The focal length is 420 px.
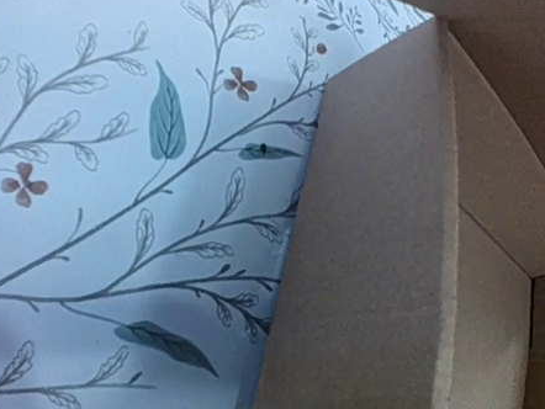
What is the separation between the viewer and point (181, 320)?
0.121m

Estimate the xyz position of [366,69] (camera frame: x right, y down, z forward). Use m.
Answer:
(0.035, -0.051, 0.150)

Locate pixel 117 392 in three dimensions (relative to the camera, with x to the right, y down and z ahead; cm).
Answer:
(-4.4, 5.2, 10.4)

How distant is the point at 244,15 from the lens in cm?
16.5

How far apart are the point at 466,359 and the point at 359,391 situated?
0.143m

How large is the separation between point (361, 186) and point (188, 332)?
6.8 centimetres

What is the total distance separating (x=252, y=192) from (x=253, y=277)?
0.030 m

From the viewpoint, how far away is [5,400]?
0.085 meters

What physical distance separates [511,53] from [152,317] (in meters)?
0.137

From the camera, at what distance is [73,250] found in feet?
0.349

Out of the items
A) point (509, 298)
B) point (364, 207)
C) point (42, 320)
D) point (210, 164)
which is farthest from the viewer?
point (509, 298)

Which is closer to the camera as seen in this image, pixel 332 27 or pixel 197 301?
pixel 197 301

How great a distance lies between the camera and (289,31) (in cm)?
18.0

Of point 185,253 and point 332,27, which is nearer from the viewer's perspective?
point 185,253

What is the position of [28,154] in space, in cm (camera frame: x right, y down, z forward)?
(-6.8, -1.4, 10.4)

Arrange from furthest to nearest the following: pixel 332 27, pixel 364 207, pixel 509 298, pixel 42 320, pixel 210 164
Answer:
pixel 509 298, pixel 332 27, pixel 210 164, pixel 364 207, pixel 42 320

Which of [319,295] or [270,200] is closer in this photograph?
[319,295]

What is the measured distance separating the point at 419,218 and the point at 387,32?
0.181m

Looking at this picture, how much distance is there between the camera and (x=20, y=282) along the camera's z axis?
0.095 meters

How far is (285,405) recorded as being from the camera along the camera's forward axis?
110 millimetres

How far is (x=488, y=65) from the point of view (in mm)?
125

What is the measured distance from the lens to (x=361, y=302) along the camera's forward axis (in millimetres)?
102
